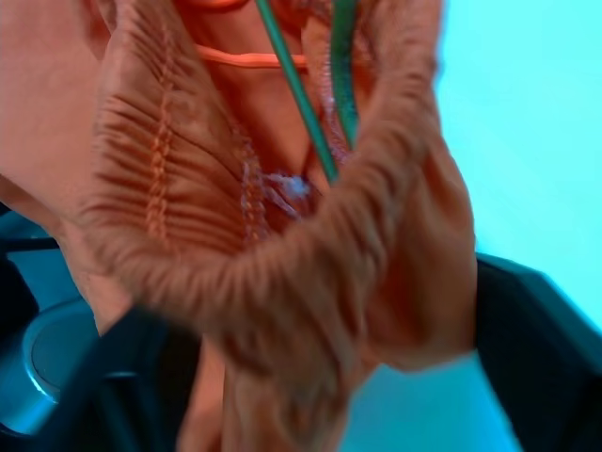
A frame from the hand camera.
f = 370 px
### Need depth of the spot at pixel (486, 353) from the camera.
7.9 centimetres

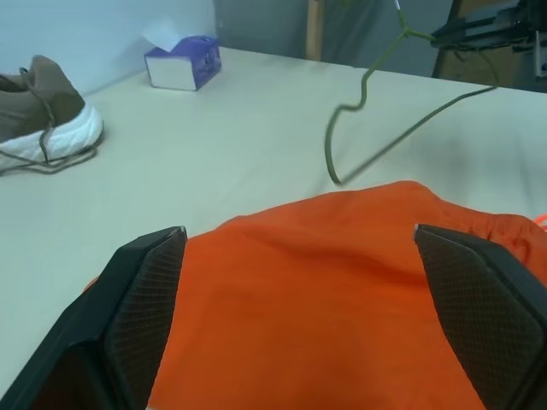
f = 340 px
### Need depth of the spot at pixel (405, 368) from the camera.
19.3 centimetres

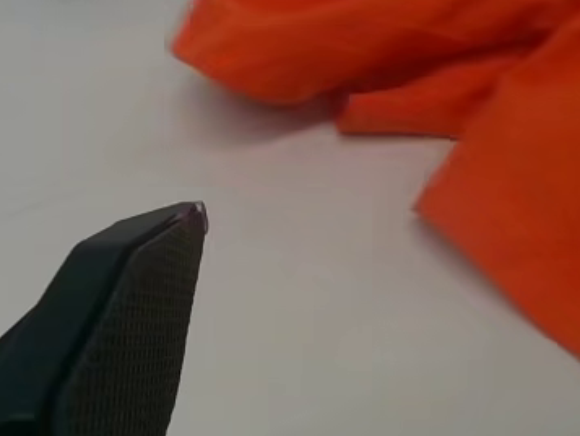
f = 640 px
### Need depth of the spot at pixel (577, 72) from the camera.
25.1 centimetres

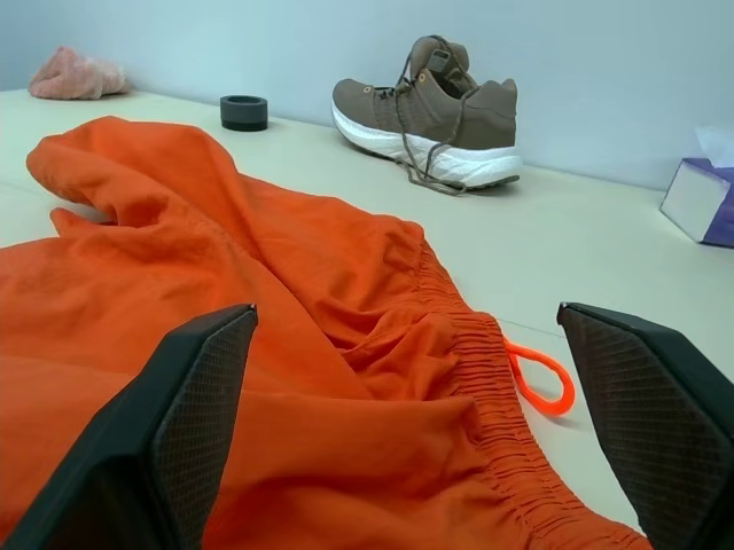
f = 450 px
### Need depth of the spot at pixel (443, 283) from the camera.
27.4 centimetres

